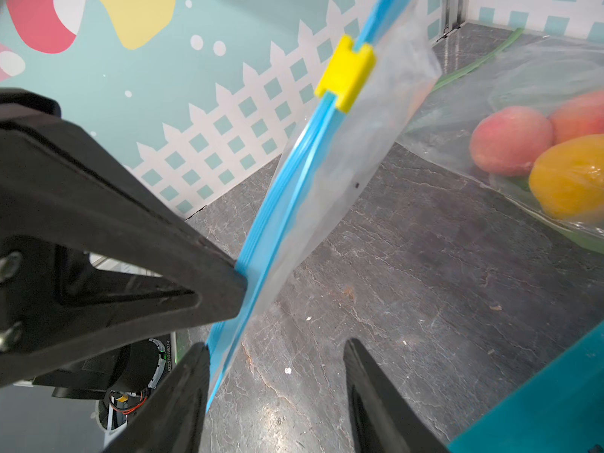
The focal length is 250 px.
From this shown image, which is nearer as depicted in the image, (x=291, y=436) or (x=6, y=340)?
(x=6, y=340)

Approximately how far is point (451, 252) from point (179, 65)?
47.4 centimetres

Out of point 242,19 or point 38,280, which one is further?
point 242,19

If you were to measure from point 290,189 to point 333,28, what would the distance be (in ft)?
1.713

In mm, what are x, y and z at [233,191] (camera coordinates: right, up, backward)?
(-144, 68, -511)

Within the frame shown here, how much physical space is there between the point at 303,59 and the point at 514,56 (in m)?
0.333

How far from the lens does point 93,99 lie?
0.371 meters

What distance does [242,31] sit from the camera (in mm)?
409

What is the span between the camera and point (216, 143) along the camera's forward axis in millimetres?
510

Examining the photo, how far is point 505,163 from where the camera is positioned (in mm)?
302

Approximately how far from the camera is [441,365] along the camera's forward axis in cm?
25.9

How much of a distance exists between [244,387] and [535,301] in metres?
0.312

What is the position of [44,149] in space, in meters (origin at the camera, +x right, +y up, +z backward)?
(-0.065, 0.018, -0.057)

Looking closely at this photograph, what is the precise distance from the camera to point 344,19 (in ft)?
1.547

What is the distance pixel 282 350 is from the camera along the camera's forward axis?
0.315 m

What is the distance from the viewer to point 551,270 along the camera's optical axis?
27.0 centimetres

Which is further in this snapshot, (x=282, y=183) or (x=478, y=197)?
(x=478, y=197)

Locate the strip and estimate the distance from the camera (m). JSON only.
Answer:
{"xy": [271, 219], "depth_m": 0.084}
